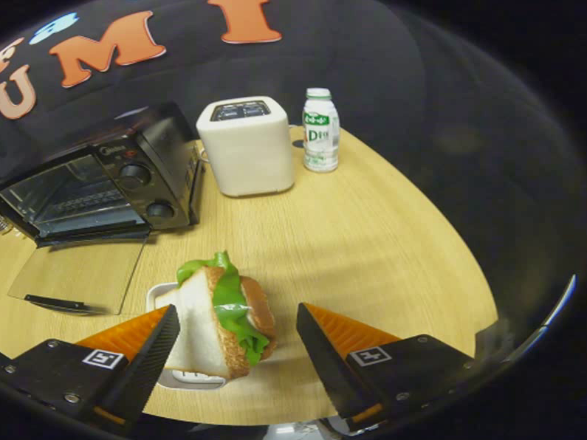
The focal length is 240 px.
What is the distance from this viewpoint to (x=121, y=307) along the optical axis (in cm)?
23.2

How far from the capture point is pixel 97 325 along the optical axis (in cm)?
20.6

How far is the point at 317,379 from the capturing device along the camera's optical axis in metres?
0.181

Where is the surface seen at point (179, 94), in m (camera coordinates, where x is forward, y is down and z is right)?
(0.536, -0.414, -0.294)

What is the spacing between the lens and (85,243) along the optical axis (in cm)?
30.3

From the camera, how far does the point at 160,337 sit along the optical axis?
0.094 meters

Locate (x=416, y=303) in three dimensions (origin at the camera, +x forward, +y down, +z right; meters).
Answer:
(0.240, 0.105, 0.149)

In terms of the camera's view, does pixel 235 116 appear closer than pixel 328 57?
Yes

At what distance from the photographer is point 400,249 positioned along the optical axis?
29.8 centimetres

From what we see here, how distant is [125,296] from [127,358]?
24.4 cm

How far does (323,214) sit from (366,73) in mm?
564

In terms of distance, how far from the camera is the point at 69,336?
0.602 feet

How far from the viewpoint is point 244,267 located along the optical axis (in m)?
0.282

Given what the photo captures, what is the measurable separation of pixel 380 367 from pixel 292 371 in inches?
6.34

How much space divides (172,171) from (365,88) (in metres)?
0.643

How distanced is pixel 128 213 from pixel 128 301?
158 millimetres

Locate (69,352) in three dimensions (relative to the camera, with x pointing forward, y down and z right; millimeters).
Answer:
(47, 60, -81)

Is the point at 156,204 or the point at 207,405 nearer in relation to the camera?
the point at 207,405

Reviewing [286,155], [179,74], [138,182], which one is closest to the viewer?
[138,182]

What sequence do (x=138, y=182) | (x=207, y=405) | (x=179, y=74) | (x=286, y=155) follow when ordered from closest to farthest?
(x=207, y=405) → (x=138, y=182) → (x=286, y=155) → (x=179, y=74)

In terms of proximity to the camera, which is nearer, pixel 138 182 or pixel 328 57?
pixel 138 182

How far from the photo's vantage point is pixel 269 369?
190 mm

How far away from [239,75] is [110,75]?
1.232 ft
